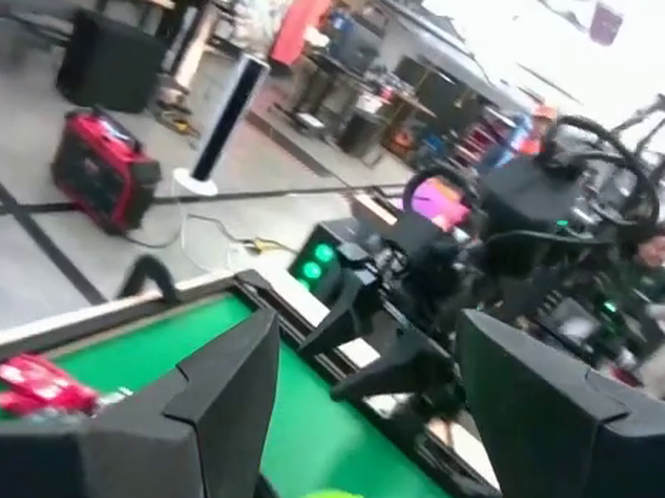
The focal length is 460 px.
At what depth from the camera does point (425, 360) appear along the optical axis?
32.8 centimetres

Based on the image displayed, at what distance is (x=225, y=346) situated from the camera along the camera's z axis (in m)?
0.083

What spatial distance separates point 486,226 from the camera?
34.3cm

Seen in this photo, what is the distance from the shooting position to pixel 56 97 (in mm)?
3076

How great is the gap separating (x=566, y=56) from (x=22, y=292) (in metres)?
4.879

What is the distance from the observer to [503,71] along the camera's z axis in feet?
15.966

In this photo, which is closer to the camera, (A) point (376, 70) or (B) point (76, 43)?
(B) point (76, 43)

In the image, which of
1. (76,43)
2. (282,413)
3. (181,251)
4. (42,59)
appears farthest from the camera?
(42,59)

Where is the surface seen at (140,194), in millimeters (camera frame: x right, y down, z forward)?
(-883, -252, 2114)

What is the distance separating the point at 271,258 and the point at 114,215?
3.278 feet

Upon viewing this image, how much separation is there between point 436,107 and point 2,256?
4.672 m

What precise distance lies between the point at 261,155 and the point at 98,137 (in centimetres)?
233.2

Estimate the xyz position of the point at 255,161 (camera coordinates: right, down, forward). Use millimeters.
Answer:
(-693, -789, 4168)

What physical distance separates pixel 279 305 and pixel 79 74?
305.7 cm

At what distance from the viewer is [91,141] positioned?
6.886 feet

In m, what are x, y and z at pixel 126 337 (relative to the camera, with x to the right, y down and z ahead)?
(-0.265, 0.114, 0.588)

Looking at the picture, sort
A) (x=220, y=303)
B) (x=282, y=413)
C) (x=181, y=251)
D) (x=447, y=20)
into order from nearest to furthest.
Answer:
(x=282, y=413) < (x=220, y=303) < (x=181, y=251) < (x=447, y=20)

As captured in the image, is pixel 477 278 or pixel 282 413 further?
pixel 282 413

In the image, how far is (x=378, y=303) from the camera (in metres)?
0.393

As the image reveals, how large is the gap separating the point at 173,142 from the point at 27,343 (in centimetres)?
325.6

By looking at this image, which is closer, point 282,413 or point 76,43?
point 282,413

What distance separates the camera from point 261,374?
87 mm

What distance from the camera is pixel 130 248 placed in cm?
220.4
